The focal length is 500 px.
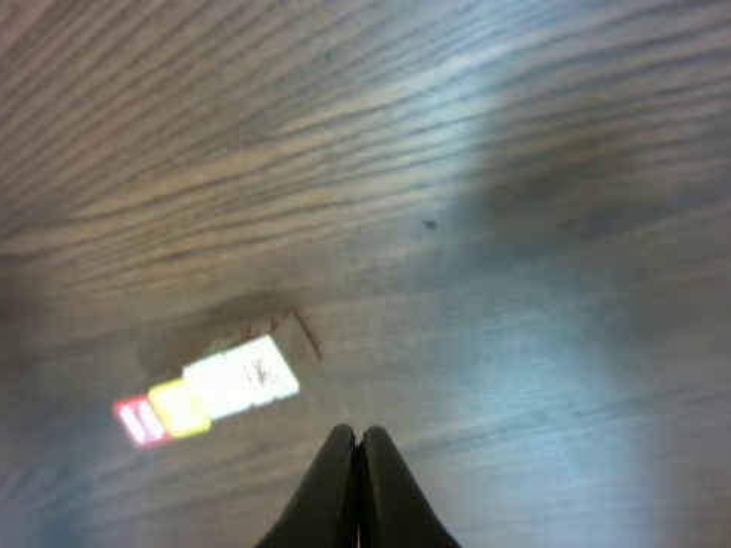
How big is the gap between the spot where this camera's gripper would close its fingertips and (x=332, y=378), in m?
0.17

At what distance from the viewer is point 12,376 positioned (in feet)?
1.12

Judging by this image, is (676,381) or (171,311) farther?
(171,311)

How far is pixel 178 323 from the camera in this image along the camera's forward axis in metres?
0.28

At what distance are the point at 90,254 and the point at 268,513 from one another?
194 millimetres

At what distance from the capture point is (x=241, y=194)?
237mm

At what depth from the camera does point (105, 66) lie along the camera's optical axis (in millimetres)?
233

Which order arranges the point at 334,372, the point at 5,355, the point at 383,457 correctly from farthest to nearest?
the point at 5,355 > the point at 334,372 > the point at 383,457

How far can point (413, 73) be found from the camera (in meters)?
0.20

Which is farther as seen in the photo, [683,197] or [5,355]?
[5,355]

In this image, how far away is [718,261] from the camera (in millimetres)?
190

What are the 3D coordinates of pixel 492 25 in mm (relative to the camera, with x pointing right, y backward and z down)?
(47, -183, -92)

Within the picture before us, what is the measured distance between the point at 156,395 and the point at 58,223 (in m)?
0.11

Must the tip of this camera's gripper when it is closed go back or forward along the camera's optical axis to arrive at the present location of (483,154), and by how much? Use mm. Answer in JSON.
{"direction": "forward", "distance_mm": 105}

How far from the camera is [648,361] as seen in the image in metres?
0.21

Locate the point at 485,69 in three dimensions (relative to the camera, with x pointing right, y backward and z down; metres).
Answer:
(0.046, -0.189, -0.078)

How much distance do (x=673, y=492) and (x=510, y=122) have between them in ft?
0.61

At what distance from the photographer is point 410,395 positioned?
9.92 inches

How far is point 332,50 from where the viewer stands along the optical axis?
20.2cm

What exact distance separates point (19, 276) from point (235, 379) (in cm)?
17.2

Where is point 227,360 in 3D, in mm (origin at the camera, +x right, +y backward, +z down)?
(-67, -238, 42)

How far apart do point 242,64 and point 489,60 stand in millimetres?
105

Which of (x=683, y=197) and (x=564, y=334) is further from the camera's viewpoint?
(x=564, y=334)

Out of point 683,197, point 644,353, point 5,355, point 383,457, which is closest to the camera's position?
point 383,457

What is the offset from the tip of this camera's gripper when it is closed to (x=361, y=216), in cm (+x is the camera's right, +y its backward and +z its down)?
(0.0, -12.9, -6.0)

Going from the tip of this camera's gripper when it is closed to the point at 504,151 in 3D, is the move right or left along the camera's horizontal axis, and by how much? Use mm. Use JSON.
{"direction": "right", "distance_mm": 57}

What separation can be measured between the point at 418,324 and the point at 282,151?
10.2cm
